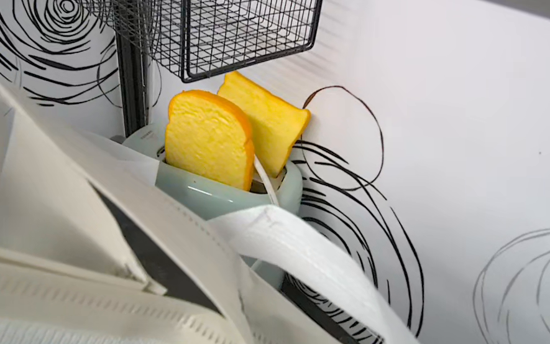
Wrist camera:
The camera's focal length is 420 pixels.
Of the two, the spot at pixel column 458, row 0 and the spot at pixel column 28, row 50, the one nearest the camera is the spot at pixel column 458, row 0.
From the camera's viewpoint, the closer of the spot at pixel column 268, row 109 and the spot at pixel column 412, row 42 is the spot at pixel column 412, row 42.
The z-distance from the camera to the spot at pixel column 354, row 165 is 489 millimetres.
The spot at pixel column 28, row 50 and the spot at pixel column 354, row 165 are 503 millimetres apart.
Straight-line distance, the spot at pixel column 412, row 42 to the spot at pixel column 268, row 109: 169 millimetres.
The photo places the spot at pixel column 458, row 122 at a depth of 391 millimetres.
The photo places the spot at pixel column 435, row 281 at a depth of 449 millimetres.
